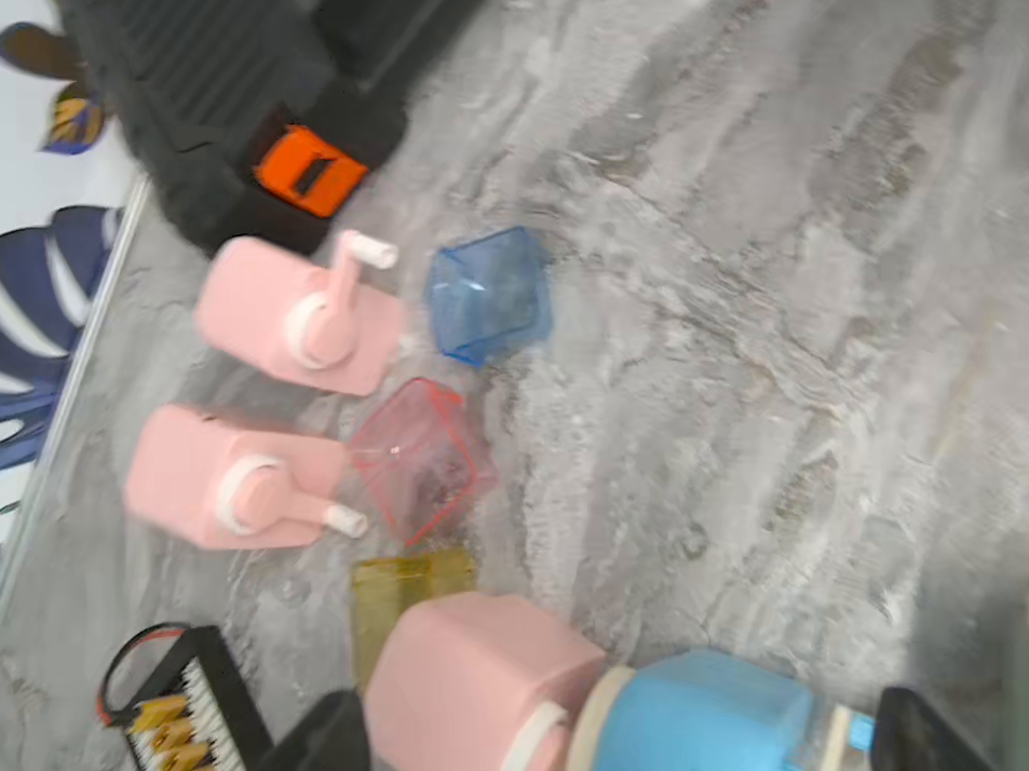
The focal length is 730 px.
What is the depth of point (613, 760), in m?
0.232
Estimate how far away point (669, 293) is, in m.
0.348
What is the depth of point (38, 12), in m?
0.503
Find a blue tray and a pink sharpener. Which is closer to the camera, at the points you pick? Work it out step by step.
Blue tray: at (489, 296), depth ≈ 38.7 cm
Pink sharpener: at (473, 695), depth ≈ 26.0 cm
Comparison: 26.0 < 38.7
Answer: pink sharpener
